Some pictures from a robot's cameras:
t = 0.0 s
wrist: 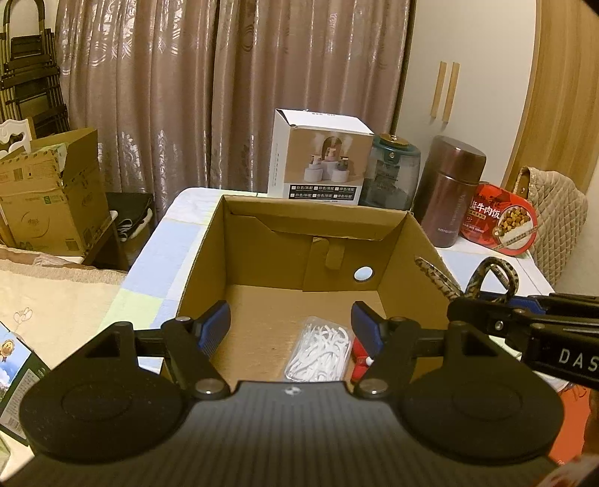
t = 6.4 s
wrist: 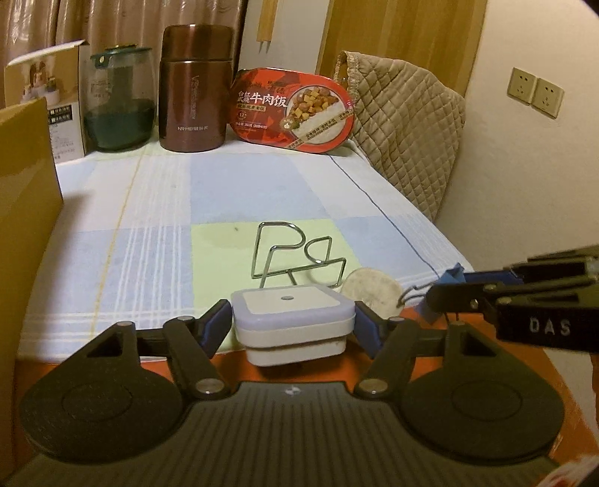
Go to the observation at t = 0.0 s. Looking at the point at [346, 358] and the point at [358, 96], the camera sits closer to the point at [346, 358].
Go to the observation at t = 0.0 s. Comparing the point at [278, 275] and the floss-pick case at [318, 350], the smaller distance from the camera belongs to the floss-pick case at [318, 350].
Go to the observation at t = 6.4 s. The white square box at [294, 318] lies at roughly thirteen centimetres from the camera.
